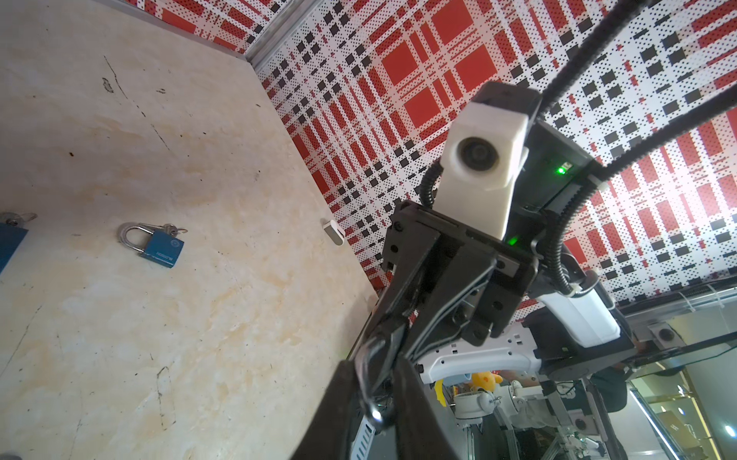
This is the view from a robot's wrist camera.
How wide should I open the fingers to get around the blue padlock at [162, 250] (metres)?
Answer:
0.040 m
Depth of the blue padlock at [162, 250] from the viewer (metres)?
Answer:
0.324 m
